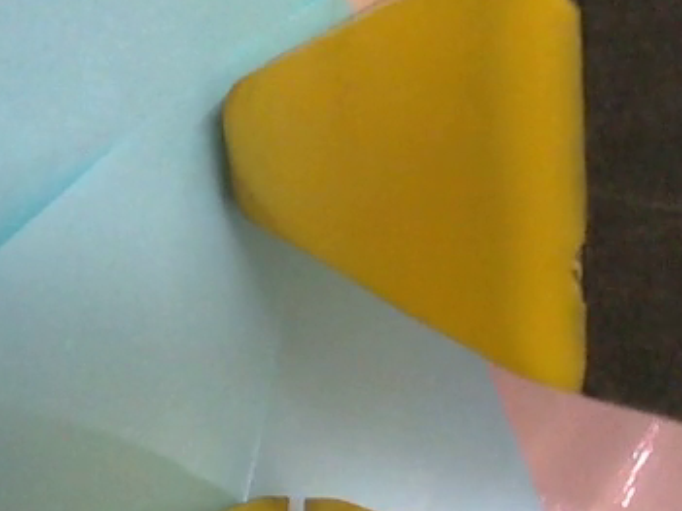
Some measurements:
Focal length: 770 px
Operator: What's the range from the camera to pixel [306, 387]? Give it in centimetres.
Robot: Around 9.6 centimetres
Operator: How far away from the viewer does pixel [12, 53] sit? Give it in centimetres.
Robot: Around 6.6 centimetres
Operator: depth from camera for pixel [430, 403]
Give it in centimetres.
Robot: Around 11.4 centimetres
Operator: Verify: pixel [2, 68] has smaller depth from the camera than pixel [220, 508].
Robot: Yep
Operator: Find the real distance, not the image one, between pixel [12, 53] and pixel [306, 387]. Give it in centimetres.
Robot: Around 5.2 centimetres
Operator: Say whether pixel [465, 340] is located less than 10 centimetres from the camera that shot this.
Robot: Yep
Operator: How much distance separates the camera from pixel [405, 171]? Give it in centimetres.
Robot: Around 6.3 centimetres
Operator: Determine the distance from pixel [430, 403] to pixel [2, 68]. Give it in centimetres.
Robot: Around 7.5 centimetres
